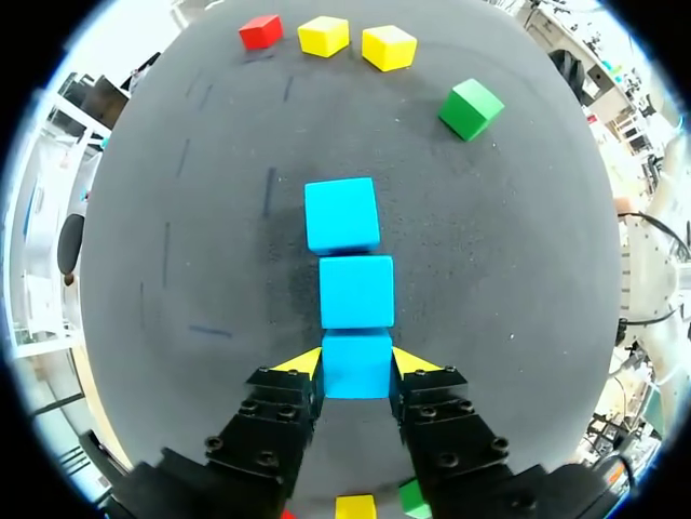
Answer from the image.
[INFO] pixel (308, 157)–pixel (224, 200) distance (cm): 6.0
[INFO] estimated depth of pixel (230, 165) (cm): 12.5
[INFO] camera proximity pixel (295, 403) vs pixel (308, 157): pixel (295, 403)
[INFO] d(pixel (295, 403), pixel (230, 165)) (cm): 14.2
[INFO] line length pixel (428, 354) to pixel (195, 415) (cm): 17.7
